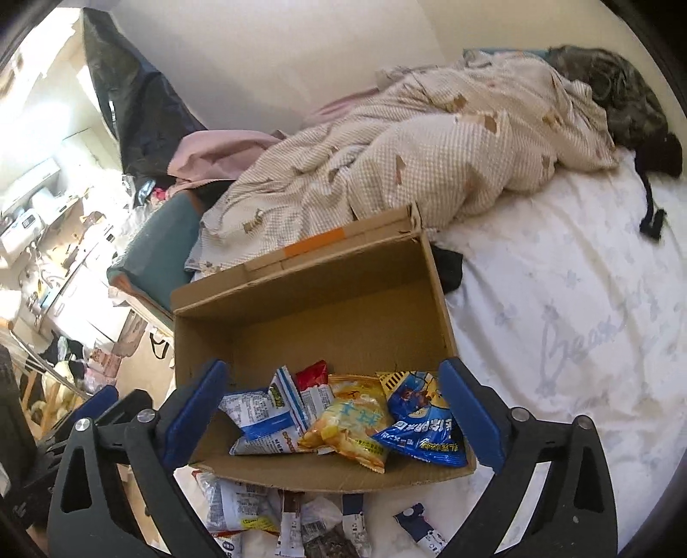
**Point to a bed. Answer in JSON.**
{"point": [558, 308]}

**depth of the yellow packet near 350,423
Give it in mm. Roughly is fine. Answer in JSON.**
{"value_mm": 205}

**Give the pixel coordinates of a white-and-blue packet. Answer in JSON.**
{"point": [262, 414]}

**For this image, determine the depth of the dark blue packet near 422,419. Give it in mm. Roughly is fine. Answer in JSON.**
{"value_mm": 174}

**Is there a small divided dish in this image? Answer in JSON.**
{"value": false}

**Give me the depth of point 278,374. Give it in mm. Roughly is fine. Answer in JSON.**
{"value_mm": 283}

